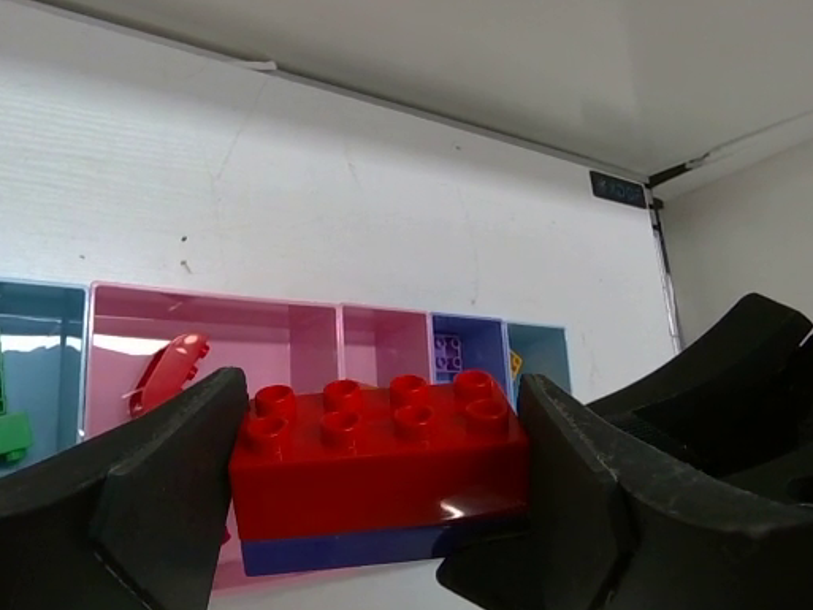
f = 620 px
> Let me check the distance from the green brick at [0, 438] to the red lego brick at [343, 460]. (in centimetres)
It comes to 27.3 cm.
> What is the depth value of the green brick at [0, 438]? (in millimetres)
The camera is 317 mm from the green brick at [0, 438].
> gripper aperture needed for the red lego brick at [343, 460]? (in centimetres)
Just about 3.3 cm.
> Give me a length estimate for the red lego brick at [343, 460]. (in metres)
I'd guess 0.062 m.
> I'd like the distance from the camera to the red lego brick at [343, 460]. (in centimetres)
Its depth is about 12.8 cm.
